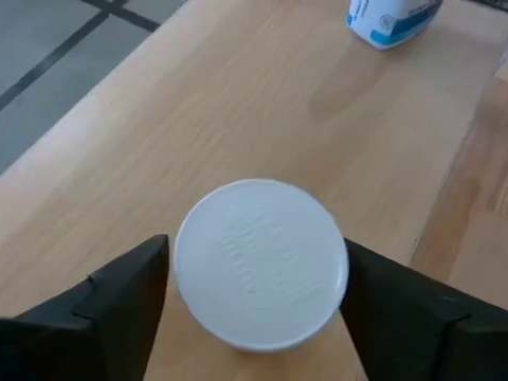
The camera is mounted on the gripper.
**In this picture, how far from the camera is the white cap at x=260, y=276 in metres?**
0.085 meters

